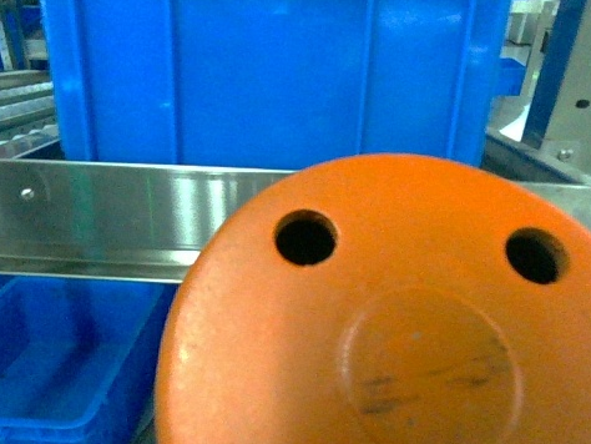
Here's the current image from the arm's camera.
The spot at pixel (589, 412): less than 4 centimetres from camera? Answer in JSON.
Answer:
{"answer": false}
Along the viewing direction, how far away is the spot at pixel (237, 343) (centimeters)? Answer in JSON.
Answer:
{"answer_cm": 7.0}
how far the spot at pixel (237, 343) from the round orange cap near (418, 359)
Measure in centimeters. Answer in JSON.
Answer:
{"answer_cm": 2.5}
